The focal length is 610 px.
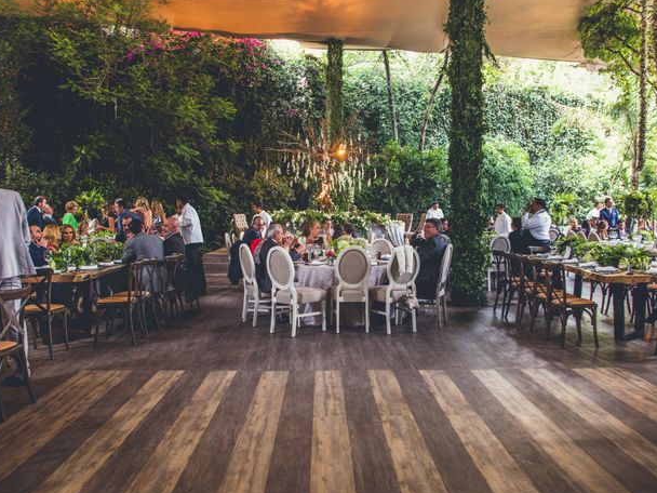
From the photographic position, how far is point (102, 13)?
1139 centimetres

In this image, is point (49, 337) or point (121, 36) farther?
point (121, 36)

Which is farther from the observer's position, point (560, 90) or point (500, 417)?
point (560, 90)

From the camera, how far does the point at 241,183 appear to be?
53.4 feet

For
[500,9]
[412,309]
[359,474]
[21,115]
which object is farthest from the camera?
[21,115]

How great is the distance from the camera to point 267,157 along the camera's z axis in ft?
54.8

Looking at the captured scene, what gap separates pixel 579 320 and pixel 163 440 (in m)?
4.66

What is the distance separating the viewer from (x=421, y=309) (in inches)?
341

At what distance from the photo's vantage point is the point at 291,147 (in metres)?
17.6

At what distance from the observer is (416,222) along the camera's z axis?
18523mm

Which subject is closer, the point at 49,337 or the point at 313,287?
the point at 49,337

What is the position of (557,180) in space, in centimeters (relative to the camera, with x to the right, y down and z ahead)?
(730, -212, 1943)

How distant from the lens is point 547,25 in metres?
11.5

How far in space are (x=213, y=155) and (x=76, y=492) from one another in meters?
13.5

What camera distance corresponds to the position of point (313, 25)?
38.7 feet

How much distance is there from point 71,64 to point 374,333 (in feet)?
27.1

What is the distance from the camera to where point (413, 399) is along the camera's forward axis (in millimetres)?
4554

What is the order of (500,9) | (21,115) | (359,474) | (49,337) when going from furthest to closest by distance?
(21,115), (500,9), (49,337), (359,474)

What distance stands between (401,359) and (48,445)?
125 inches

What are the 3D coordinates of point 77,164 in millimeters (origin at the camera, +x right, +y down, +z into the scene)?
(-5257, -1707, 12764)

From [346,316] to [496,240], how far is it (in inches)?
146

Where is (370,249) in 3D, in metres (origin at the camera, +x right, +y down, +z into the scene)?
(0.57, 0.04, 8.39)

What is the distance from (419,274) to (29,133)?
9.30m
